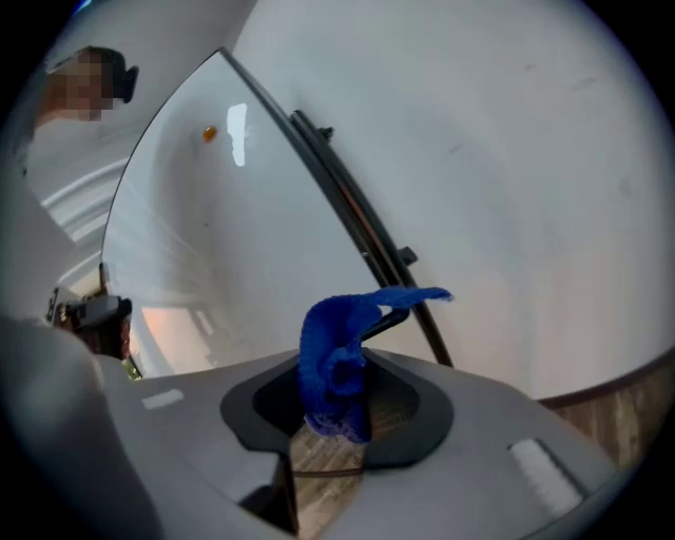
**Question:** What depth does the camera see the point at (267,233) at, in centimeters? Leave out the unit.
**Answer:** 21.5

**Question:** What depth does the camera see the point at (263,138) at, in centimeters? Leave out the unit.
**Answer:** 19.6

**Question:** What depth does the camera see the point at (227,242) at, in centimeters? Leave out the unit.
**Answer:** 22.5

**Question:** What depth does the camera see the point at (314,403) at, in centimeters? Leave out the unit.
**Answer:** 8.0

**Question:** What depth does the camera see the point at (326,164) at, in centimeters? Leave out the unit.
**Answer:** 18.4

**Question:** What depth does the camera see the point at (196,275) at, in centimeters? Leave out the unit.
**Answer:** 24.3

